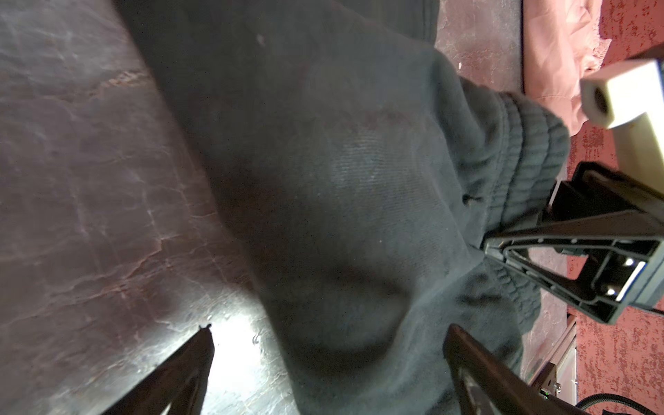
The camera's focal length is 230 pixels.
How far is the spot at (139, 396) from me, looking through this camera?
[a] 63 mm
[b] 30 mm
[a] 63 mm
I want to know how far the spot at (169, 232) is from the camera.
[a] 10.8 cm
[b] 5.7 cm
[a] 10.8 cm
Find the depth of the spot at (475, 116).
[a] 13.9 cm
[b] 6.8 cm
[a] 13.9 cm
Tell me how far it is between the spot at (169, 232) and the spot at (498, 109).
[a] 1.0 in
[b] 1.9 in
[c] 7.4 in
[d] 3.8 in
[c] 7.4 in
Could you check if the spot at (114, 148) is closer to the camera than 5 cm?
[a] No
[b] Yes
[a] No
